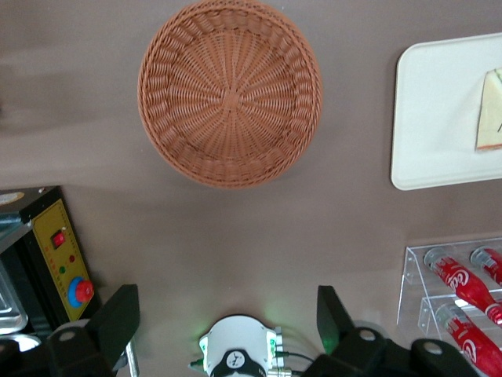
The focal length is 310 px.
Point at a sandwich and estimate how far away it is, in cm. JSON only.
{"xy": [489, 111], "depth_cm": 55.7}
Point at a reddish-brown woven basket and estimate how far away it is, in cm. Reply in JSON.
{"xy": [230, 93], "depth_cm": 51.5}
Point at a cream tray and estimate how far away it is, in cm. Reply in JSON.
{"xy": [439, 118], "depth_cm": 56.1}
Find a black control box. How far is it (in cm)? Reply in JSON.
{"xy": [59, 259], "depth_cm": 55.2}
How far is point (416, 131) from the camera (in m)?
0.57
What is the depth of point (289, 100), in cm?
52.2
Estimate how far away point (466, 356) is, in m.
0.55
